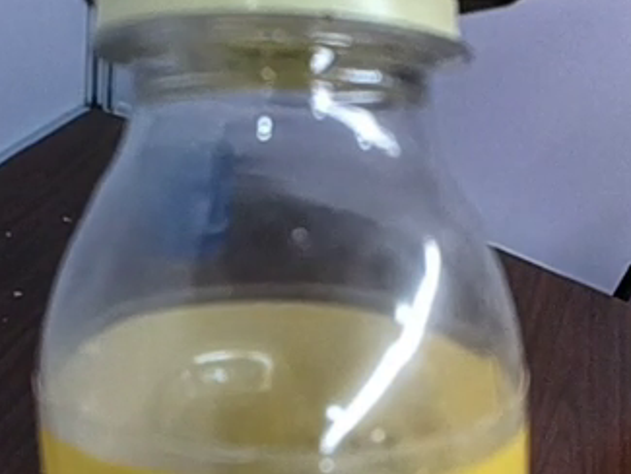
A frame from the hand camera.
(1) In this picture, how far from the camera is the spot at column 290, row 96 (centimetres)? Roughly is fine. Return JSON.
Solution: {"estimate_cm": 6}
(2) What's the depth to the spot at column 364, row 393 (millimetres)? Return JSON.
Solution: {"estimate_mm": 52}
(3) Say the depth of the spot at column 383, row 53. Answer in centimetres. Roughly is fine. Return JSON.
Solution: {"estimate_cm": 6}
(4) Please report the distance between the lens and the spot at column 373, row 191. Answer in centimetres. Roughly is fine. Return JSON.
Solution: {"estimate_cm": 6}
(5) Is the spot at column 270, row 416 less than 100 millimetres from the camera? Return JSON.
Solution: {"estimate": true}
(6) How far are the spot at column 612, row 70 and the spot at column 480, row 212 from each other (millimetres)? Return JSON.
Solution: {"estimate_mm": 222}
